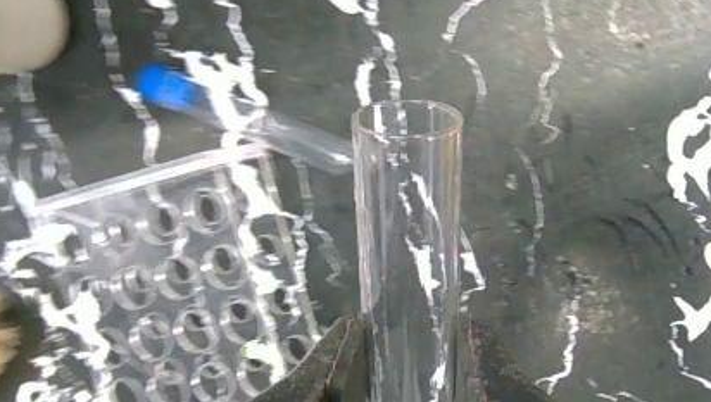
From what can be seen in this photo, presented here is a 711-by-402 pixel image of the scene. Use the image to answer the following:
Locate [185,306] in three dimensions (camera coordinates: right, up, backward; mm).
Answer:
(-64, -41, -297)

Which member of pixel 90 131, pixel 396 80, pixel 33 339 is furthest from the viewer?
pixel 33 339

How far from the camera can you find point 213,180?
0.926 feet

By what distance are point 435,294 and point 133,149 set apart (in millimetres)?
185

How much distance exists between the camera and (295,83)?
26.3cm

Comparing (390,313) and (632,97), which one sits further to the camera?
(632,97)

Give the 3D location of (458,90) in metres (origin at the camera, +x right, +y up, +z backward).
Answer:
(0.034, 0.035, -0.241)

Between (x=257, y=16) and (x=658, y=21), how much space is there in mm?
132

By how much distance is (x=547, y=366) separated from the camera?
244mm

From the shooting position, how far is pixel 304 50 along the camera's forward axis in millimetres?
260

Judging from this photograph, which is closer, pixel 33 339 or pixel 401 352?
pixel 401 352

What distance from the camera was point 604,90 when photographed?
0.222 metres

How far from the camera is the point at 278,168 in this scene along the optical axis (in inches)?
10.66

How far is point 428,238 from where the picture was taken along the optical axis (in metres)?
0.135

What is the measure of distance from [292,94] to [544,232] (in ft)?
0.322

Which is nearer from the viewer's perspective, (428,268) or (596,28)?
(428,268)

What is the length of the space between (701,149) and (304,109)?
13.1 cm

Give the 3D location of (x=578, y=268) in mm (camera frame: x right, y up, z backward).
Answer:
(72, -22, -234)

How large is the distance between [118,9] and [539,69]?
155mm

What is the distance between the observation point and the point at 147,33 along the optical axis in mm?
283

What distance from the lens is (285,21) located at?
261mm

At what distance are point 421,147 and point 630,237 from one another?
125 millimetres

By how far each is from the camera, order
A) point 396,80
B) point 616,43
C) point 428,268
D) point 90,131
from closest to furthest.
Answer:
point 428,268, point 616,43, point 396,80, point 90,131
